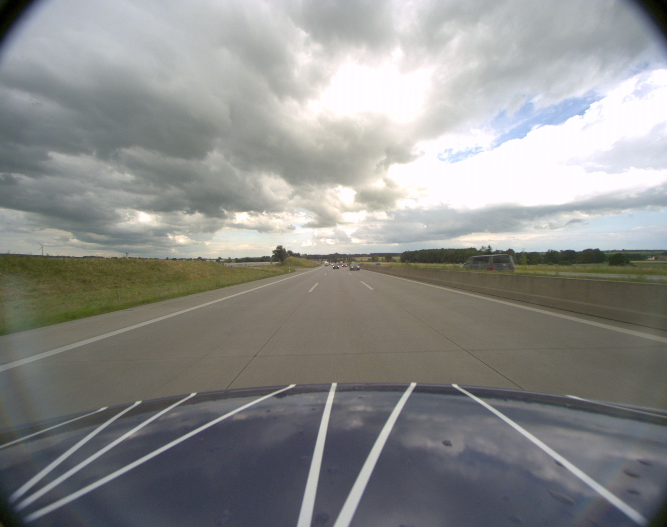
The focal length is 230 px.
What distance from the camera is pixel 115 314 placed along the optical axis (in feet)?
28.5

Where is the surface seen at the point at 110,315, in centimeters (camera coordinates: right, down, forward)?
(-813, 180, 850)

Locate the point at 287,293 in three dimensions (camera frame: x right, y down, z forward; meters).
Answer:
(-2.67, 1.57, 13.20)

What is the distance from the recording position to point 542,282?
7442 mm

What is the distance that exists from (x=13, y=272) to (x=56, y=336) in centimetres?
2907

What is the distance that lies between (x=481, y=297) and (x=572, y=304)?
351 centimetres

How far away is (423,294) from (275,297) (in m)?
7.33

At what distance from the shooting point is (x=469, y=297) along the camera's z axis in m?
10.0

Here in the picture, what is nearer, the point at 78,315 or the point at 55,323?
the point at 55,323

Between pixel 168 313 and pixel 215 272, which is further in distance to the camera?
pixel 215 272

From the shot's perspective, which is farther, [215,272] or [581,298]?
[215,272]

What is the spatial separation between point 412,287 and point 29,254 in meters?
40.8

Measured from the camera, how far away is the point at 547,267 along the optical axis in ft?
43.9

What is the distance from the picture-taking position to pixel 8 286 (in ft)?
67.6

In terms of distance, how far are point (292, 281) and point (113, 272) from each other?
28440 millimetres

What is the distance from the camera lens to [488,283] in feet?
32.9

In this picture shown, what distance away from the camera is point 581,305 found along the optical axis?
244 inches

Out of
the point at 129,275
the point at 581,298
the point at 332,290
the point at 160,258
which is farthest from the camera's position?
the point at 160,258

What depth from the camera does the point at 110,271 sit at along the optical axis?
106 feet

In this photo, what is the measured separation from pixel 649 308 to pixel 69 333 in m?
13.7

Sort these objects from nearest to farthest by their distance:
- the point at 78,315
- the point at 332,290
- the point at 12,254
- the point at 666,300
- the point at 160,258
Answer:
the point at 666,300 → the point at 78,315 → the point at 332,290 → the point at 12,254 → the point at 160,258

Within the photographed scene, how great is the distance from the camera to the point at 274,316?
301 inches

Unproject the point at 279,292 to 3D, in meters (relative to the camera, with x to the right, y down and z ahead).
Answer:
(-3.34, 1.57, 14.18)
